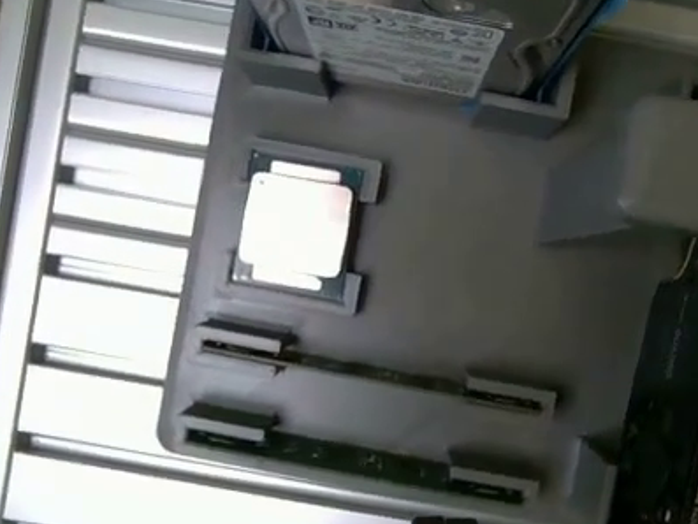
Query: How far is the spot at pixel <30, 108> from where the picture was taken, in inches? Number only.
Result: 13
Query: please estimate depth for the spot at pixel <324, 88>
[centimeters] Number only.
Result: 28
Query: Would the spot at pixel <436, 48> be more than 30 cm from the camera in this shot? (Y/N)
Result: N.
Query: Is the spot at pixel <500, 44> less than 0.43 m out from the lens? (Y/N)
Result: Y.
